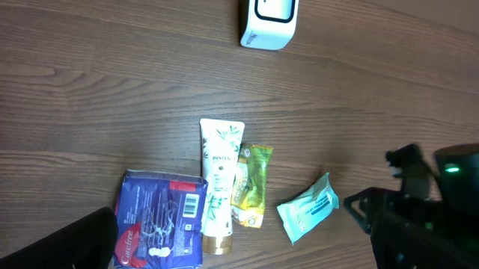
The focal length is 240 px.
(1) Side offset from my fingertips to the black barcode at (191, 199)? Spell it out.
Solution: Seven centimetres left
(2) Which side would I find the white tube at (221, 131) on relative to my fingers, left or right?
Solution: Left
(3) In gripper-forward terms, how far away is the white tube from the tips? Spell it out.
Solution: Thirty centimetres
